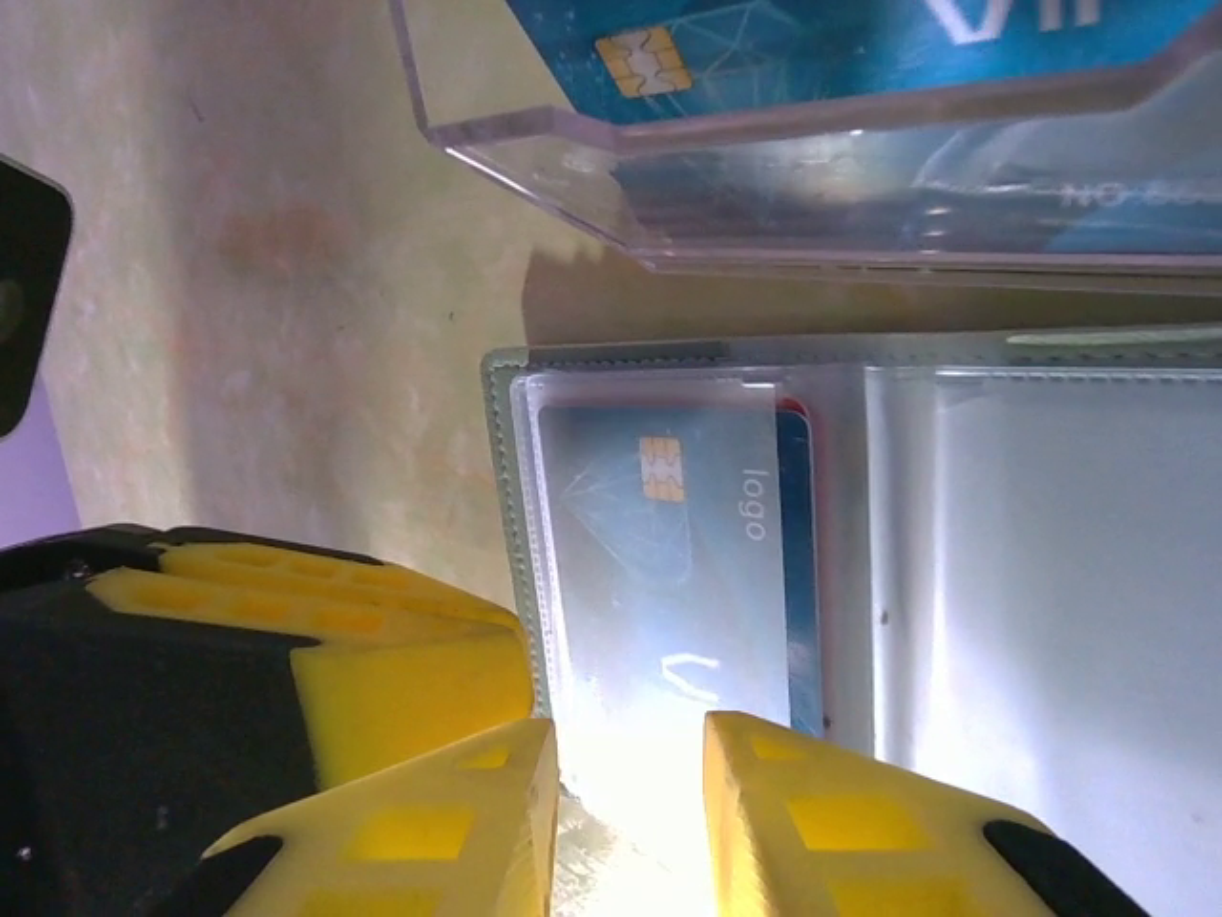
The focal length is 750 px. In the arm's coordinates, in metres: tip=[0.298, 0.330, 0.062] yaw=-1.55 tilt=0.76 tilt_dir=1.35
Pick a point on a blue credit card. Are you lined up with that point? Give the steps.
Blue credit card: pixel (680, 507)
Spot straight below the gripper: (778, 645)
Gap right in the picture ≈ -0.019 m
Gap up in the picture ≈ 0.019 m
Picture right, in the arm's axes = (cos(yaw), sin(yaw)) = (cos(-1.55), sin(-1.55)) = (0.021, -1.000)
Picture up, in the arm's axes = (-sin(yaw), cos(yaw)) = (1.000, 0.021)
Move = gap right · picture right + gap up · picture up = -0.019 · (0.021, -1.000) + 0.019 · (1.000, 0.021) = (0.019, 0.019) m
Goal = tip + move = (0.298, 0.330) + (0.019, 0.019) = (0.317, 0.349) m
Distance to move = √(0.019² + 0.019²) = 0.027 m
Lined up (within 0.02 m)? 0.027 ≥ 0.02, so no
